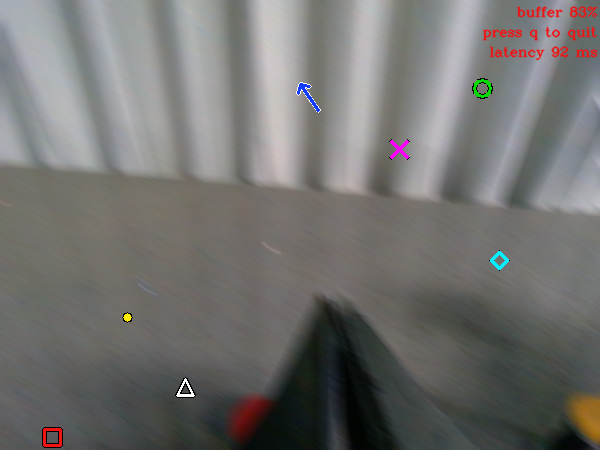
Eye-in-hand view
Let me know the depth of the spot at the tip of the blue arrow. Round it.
0.62 m

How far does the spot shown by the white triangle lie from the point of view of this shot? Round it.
0.34 m

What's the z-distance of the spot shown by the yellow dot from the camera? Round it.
0.42 m

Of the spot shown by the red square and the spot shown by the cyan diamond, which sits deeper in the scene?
the spot shown by the cyan diamond

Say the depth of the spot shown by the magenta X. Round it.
0.65 m

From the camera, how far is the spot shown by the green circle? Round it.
0.58 m

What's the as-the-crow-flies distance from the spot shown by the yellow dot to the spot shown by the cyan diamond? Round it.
0.50 m

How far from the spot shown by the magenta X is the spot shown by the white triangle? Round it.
0.50 m

